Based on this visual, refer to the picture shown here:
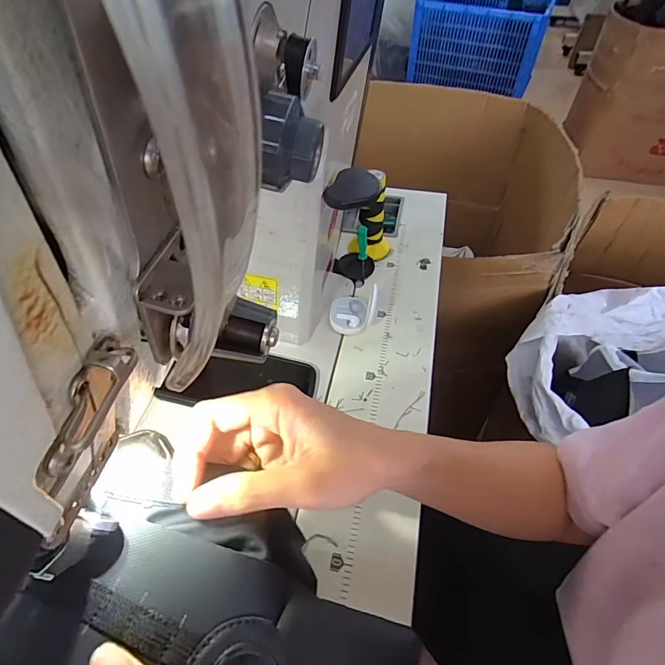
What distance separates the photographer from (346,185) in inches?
14.88

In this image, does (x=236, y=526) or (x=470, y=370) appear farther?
(x=470, y=370)

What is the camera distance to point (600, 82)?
1872mm

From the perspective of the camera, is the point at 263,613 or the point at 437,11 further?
the point at 437,11

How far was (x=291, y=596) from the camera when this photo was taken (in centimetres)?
22.4

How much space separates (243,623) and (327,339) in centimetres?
35.4

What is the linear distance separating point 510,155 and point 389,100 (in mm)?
394

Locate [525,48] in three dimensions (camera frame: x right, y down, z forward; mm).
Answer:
(974, -1431, 2133)

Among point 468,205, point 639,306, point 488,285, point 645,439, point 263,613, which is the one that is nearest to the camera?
point 263,613

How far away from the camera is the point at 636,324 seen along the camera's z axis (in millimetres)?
848

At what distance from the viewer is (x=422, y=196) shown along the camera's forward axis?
28.62 inches

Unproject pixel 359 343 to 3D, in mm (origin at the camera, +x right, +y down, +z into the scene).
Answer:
(34, 13, 531)

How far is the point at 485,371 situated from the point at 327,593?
69.9cm

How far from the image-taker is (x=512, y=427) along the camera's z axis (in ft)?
3.37

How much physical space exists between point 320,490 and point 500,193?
1.33 metres

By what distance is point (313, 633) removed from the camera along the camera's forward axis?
0.716 feet

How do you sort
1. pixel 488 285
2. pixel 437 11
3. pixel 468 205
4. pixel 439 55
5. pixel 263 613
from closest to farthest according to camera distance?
pixel 263 613
pixel 488 285
pixel 468 205
pixel 437 11
pixel 439 55

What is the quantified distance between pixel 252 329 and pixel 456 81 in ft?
9.32

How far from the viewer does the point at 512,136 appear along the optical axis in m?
1.22

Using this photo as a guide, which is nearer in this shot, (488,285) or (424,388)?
(424,388)

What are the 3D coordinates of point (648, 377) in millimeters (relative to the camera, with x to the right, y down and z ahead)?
(458, 66, 614)

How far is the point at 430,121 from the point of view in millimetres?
1223

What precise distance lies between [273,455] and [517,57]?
262.5 centimetres
